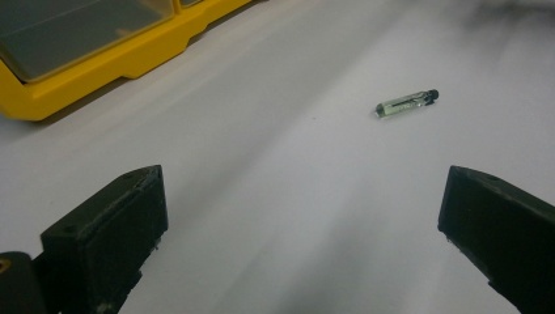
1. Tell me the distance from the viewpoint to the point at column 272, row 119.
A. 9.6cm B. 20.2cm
B
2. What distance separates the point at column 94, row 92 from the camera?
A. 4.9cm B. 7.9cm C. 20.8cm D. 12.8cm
C
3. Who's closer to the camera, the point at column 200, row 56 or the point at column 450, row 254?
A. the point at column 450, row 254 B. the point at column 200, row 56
A
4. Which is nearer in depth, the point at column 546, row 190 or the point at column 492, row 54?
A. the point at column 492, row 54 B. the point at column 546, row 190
B
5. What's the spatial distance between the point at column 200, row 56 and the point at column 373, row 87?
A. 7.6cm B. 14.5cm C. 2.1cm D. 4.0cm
B
